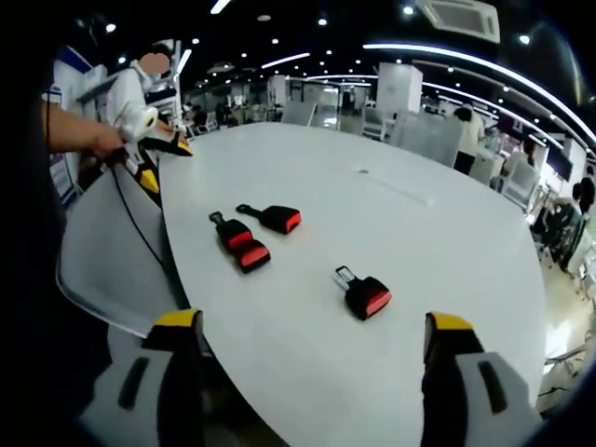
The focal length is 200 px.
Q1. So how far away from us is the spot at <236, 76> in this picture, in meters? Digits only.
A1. 4.954

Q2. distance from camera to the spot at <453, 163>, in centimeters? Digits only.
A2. 82.4

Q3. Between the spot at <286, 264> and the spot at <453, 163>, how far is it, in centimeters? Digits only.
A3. 108.9

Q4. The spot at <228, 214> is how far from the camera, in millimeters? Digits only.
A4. 418

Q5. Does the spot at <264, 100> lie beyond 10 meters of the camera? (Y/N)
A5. N

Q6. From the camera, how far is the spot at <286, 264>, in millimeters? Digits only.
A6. 306

